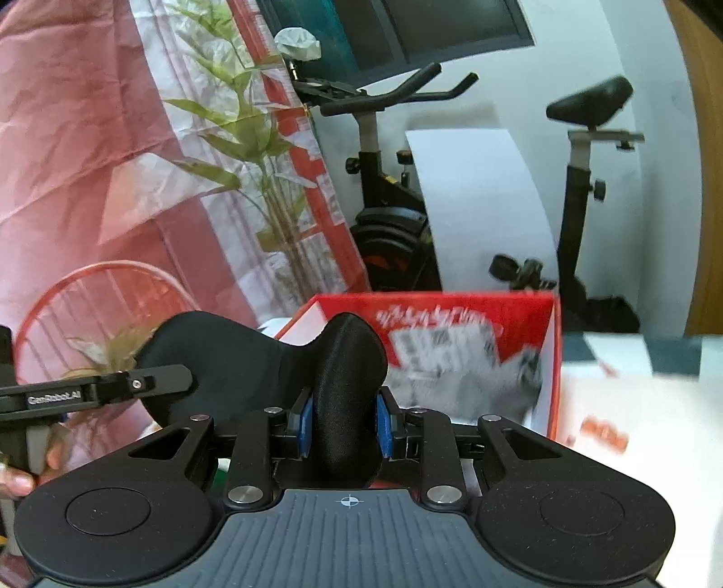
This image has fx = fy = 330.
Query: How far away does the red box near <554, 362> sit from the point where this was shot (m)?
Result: 0.230 meters
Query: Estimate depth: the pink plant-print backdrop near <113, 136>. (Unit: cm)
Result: 43.8 centimeters
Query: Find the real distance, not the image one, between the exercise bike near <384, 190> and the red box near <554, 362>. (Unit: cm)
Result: 83.6 centimeters
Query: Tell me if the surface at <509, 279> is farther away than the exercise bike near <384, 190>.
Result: no
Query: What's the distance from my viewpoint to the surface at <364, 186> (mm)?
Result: 983 millimeters
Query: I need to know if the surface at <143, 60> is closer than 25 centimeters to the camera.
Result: no
